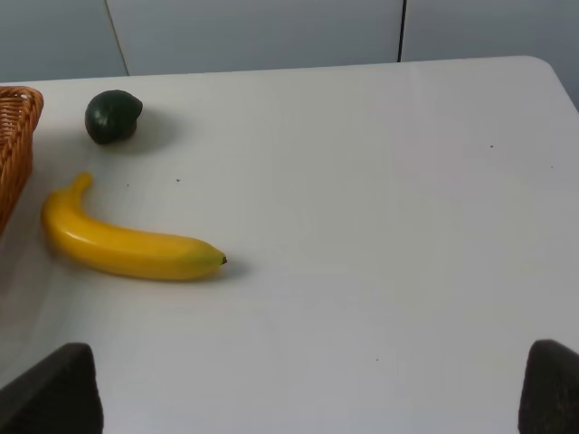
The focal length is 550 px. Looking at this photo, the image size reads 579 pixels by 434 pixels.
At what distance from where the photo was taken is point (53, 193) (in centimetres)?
49.5

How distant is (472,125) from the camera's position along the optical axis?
56.8 centimetres

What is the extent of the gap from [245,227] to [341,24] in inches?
14.04

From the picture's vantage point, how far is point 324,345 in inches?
16.08

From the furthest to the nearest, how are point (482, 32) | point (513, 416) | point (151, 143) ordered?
point (482, 32)
point (151, 143)
point (513, 416)

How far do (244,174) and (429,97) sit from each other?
0.738 ft

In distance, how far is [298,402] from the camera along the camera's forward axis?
0.381 meters

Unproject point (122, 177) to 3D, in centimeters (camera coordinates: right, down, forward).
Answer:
(-16.3, -3.9, 53.3)

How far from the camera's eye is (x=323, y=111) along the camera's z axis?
0.591 meters

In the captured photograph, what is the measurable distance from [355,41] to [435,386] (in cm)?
48.5

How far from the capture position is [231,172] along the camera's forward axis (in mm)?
533

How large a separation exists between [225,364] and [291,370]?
0.048 meters

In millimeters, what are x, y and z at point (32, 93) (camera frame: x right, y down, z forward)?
(-246, -118, 528)

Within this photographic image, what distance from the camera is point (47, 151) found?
1.849 ft

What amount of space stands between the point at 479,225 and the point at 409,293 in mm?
98

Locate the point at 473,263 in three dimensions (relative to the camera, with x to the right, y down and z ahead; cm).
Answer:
(14.9, 3.7, 45.4)

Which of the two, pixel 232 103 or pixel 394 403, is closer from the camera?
pixel 394 403

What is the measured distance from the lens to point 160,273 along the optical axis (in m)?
0.436

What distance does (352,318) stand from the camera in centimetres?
42.3

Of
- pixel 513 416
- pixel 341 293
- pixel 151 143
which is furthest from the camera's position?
pixel 151 143

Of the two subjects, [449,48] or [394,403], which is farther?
[449,48]

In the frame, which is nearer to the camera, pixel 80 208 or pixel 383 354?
pixel 383 354

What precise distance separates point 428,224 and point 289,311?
0.487ft
